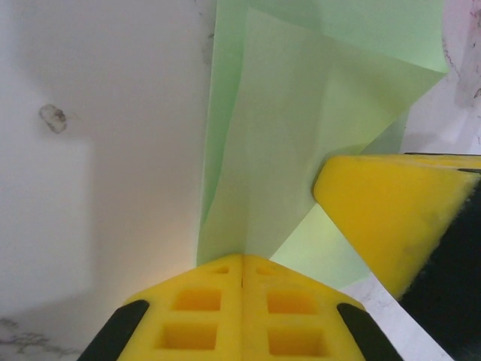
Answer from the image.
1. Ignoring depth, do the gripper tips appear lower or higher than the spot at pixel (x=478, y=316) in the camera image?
higher
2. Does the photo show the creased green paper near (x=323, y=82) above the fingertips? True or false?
true
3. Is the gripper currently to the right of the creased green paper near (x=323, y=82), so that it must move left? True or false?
false
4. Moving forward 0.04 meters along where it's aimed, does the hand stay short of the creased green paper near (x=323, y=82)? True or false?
false
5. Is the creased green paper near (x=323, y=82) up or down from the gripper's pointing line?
up
